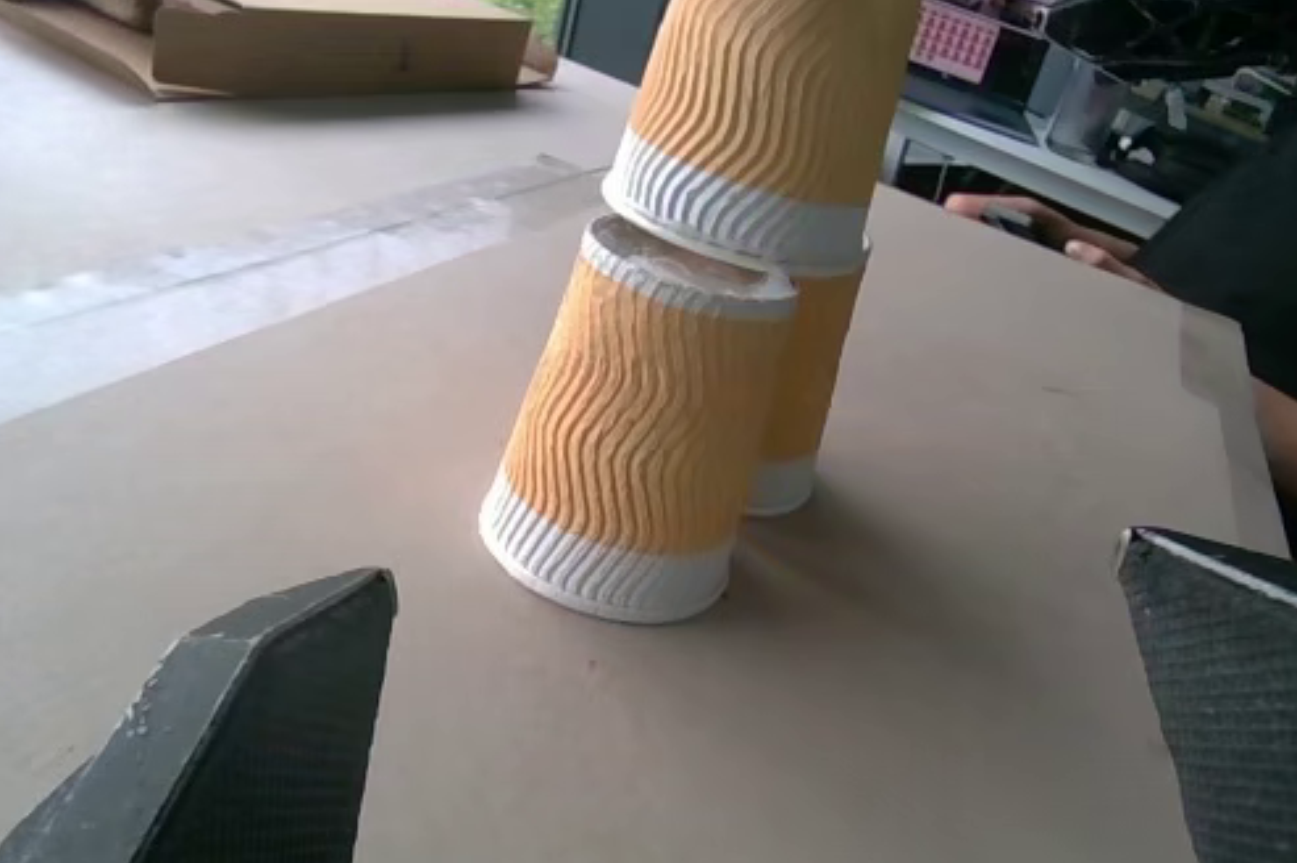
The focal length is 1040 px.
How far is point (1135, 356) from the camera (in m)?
0.596
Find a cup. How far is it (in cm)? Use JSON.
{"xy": [614, 509], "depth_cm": 25.1}
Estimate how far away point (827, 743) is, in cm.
25.2
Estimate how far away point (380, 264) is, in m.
0.413
